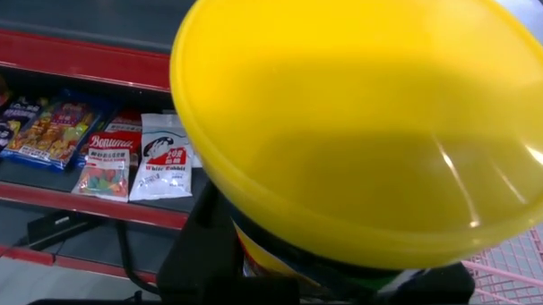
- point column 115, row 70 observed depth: 0.328 m.
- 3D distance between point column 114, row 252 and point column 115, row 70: 0.853 m.
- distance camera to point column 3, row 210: 1.007 m.
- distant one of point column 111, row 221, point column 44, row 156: Point column 111, row 221.
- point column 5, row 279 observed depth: 0.997 m.
